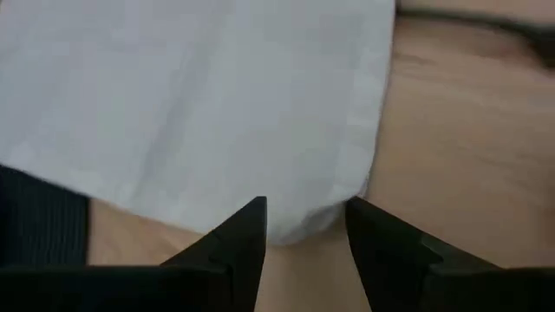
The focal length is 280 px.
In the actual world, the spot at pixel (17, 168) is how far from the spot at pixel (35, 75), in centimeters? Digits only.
9.8
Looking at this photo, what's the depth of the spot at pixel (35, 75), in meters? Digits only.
0.257
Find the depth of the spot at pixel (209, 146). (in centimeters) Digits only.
15.6
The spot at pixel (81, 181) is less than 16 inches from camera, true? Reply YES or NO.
YES
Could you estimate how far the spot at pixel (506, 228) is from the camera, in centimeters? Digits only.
9.6
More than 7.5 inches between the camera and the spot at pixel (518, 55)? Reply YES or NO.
NO
